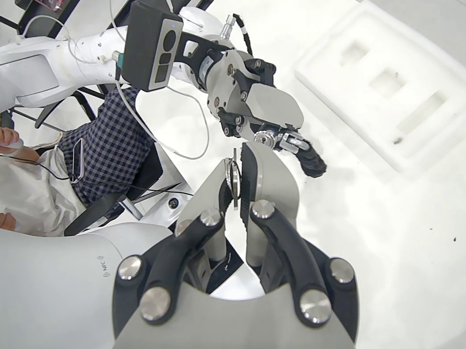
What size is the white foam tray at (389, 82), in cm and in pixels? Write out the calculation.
Actual size ~ 31.5 cm
Edges: (333, 28), (450, 136)
Size in pixels = sqrt((450 - 333)**2 + (136 - 28)**2) = 159 px
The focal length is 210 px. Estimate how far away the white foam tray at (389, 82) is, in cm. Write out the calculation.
Depth = focal length * actual size / size in pixels = 210 * 31.5 / 159 = 41.6 cm
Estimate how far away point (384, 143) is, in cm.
39.3
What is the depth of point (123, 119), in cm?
68.1
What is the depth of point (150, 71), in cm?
18.1
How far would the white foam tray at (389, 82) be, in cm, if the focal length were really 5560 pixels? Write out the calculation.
Depth = focal length * actual size / size in pixels = 5560 * 31.5 / 159 = 1101.5 cm
